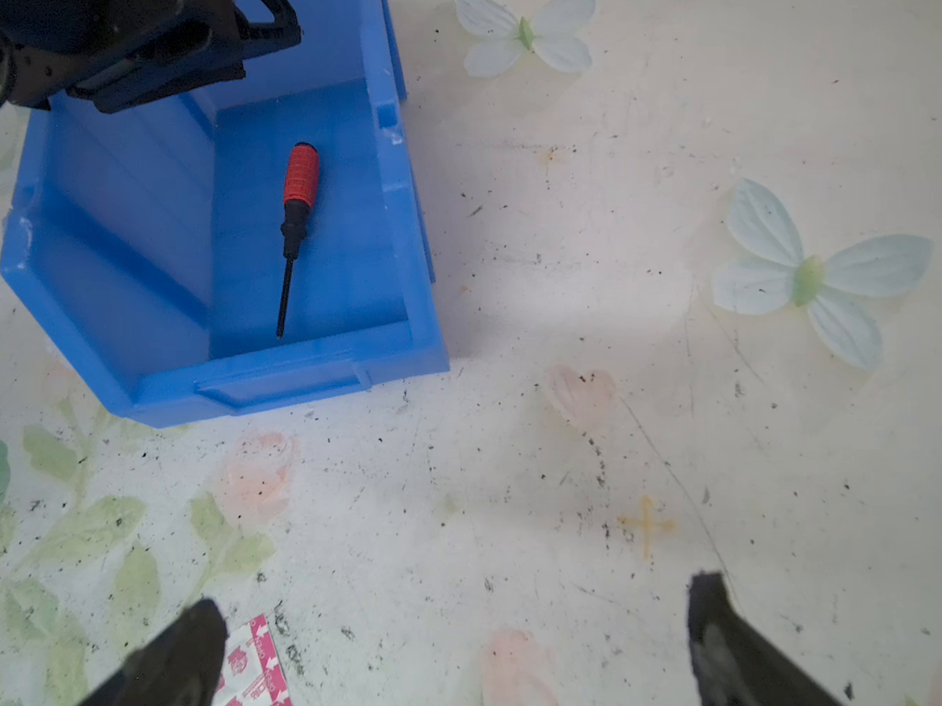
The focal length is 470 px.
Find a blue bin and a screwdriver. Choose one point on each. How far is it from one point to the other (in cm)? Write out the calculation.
Blue bin: pixel (142, 262), depth ≈ 23.4 cm
Screwdriver: pixel (302, 170), depth ≈ 29.3 cm
Offset across the image ≈ 8.7 cm
Depth offset = 29.3 - 23.4 = 5.9 cm
Straight-line distance = √(offset across the image² + depth offset²) = √(8.7² + 5.9²) = 10.5 cm
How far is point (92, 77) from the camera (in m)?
0.165
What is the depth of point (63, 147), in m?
0.199
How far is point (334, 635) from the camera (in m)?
0.224
